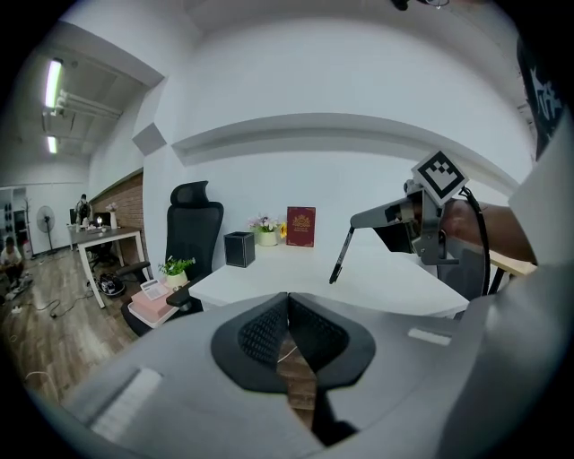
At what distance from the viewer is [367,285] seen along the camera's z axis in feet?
1.188

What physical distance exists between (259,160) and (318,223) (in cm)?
55.8

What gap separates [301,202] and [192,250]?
2.500 ft

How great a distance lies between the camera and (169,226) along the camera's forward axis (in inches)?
31.85

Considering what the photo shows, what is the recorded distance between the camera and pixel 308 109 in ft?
1.896

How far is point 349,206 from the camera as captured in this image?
76.8cm

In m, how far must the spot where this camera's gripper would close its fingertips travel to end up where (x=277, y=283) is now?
0.302

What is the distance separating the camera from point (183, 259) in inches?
29.86

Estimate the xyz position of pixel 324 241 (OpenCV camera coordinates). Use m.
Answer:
(0.232, 0.084, 0.823)

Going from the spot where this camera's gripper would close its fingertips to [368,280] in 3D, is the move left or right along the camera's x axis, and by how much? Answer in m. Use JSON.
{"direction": "right", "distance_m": 0.259}

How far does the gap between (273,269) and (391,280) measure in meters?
0.416

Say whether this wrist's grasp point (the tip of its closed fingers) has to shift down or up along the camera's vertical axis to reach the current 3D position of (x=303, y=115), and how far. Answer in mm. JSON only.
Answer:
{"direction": "up", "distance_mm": 663}

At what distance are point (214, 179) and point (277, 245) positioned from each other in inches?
26.54

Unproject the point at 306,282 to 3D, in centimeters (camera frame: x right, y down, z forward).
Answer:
(5.9, 16.8, 39.6)

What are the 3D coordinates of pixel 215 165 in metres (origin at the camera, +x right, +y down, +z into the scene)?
(-0.528, -0.466, 0.883)

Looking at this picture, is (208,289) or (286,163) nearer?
(208,289)

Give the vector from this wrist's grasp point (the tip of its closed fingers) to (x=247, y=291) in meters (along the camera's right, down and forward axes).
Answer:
(-0.115, 0.121, 0.232)

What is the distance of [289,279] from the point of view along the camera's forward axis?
0.415 m

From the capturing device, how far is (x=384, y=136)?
65.8 cm

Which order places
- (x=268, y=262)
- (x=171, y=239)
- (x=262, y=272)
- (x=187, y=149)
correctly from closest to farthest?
(x=262, y=272)
(x=268, y=262)
(x=171, y=239)
(x=187, y=149)

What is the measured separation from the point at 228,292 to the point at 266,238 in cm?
43.6

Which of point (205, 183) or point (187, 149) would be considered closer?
point (205, 183)

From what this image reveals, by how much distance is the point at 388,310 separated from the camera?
0.804 feet

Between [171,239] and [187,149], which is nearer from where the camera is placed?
[171,239]

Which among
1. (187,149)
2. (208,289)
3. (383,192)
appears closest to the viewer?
(208,289)

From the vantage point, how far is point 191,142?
807 mm

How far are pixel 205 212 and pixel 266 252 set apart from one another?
481 millimetres
